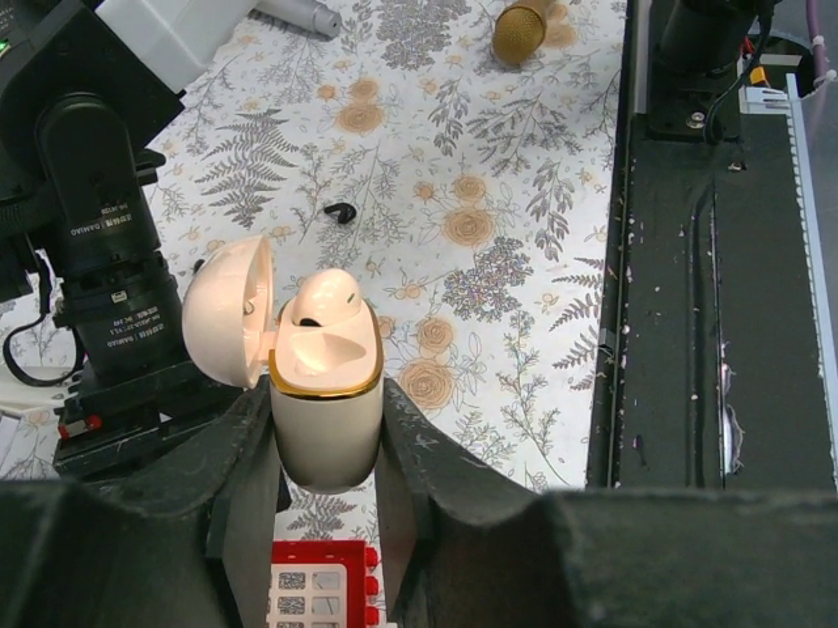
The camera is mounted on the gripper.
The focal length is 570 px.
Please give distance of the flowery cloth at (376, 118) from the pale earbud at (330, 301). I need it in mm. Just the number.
469

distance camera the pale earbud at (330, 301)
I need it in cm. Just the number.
13

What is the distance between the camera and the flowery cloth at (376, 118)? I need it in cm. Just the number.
55

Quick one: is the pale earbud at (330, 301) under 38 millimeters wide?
Yes

